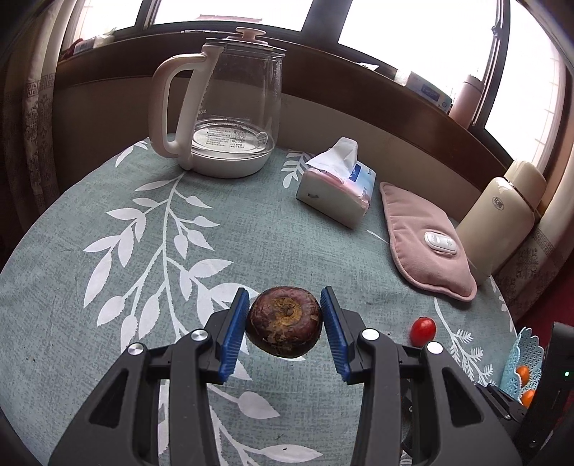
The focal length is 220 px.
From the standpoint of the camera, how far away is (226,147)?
0.878ft

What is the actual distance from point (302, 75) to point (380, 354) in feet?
1.519

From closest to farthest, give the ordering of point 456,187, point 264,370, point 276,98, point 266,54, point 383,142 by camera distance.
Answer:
1. point 264,370
2. point 266,54
3. point 276,98
4. point 383,142
5. point 456,187

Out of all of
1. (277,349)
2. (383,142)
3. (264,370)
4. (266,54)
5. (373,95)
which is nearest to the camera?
(277,349)

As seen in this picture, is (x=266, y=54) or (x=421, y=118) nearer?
(x=266, y=54)

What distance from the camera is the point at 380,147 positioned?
42.8 centimetres

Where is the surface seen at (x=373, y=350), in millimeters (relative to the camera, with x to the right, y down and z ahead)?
(31, 40, 66)

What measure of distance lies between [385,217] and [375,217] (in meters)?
0.021

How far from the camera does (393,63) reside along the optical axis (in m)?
0.404

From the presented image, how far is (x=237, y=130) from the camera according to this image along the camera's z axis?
0.269m

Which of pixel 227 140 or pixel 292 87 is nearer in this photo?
pixel 227 140

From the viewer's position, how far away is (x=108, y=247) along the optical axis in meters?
0.151

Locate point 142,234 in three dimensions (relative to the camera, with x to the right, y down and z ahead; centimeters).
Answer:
(-13.2, -0.2, 17.5)

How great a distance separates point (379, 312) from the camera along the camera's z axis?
0.197 m

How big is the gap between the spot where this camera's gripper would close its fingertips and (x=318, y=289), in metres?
0.075

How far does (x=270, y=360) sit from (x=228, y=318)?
7.6 centimetres

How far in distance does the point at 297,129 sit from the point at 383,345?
17.57 inches

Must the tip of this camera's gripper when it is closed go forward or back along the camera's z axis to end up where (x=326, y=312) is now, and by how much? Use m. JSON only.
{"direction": "back", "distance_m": 0.028}

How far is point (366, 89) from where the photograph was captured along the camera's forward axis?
13.85 inches

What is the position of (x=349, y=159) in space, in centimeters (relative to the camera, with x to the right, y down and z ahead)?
(9.8, -11.8, 31.1)

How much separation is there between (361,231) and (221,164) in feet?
0.683

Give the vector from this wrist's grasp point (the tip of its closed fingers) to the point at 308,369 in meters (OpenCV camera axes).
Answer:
(0.018, 0.064, 0.012)

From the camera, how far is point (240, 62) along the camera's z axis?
199 mm

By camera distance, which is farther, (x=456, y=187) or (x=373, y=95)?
(x=456, y=187)

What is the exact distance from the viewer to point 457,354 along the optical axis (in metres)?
0.173

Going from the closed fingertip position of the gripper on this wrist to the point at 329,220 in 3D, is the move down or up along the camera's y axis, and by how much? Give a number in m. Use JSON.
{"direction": "up", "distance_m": 0.056}

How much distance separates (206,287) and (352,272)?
14.3cm
